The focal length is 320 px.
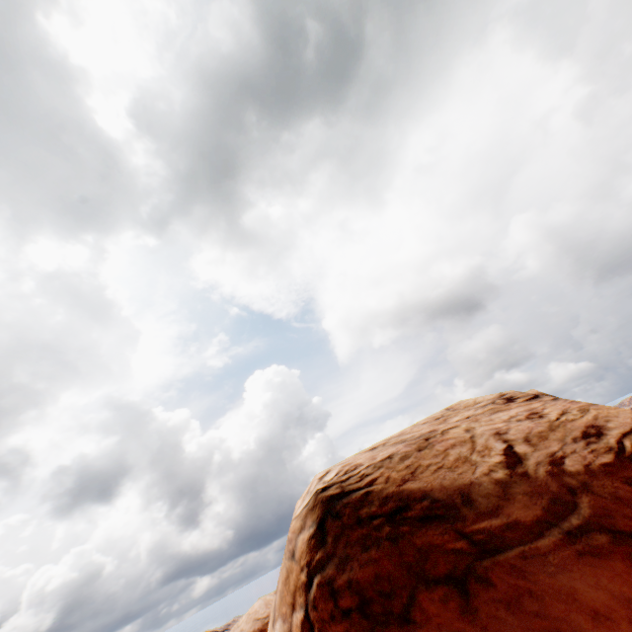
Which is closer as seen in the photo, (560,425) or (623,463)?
(623,463)

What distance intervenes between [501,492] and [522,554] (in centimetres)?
100

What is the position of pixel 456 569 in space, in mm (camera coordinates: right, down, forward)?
(2020, 3635, 4535)

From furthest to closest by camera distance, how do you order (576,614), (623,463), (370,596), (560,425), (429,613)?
(560,425) > (623,463) > (370,596) > (429,613) > (576,614)

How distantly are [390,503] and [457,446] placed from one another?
8.00 ft

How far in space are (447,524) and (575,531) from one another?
5.72 ft

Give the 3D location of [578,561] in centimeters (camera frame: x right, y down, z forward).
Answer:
(356, 333, 429)

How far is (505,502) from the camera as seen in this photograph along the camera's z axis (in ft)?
17.1

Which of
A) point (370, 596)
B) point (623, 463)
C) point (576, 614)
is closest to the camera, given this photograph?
point (576, 614)

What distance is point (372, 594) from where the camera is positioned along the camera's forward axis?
4.72 metres

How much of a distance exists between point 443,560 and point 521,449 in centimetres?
305

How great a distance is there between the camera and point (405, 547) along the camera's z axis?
4961 mm

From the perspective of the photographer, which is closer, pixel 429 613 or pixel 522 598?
pixel 522 598

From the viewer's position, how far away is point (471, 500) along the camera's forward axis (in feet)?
17.6

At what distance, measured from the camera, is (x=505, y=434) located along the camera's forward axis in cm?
712

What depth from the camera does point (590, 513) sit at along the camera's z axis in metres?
4.79

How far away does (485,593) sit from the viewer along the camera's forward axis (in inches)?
167

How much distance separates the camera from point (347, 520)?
18.3 ft

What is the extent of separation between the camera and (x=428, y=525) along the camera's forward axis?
514 cm

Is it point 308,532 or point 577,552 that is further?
point 308,532

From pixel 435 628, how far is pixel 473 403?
8530 mm

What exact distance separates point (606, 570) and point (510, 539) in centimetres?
108

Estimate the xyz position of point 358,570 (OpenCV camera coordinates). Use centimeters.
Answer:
(68, 402, 499)
